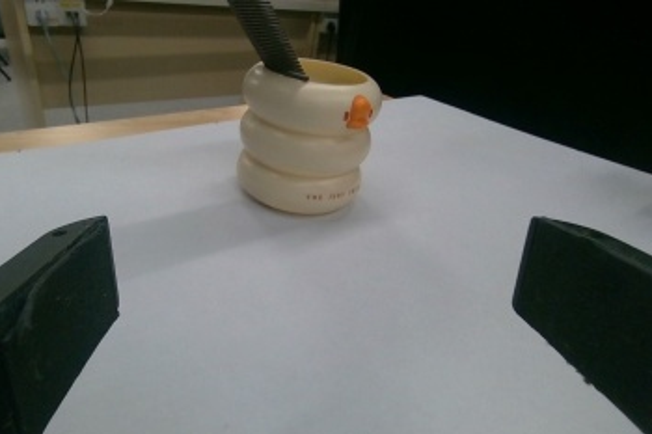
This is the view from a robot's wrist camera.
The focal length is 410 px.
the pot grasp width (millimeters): 95
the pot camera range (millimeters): 281
